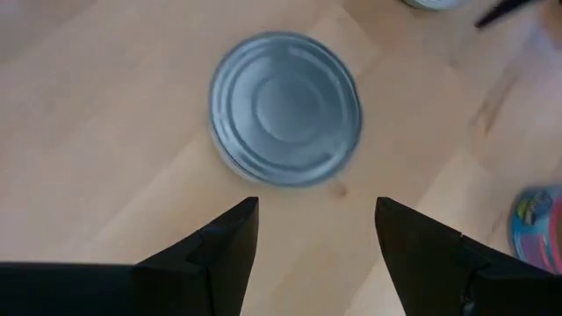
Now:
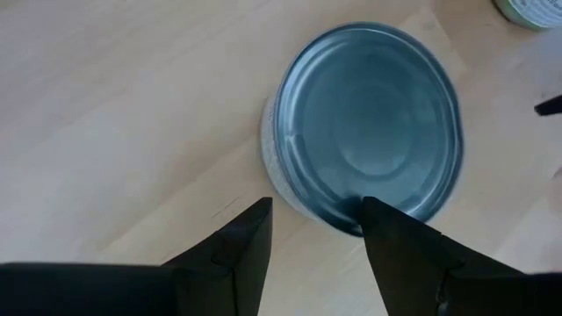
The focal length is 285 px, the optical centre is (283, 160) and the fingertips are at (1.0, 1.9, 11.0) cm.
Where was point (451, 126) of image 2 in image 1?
[353, 103]
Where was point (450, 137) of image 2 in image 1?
[351, 111]
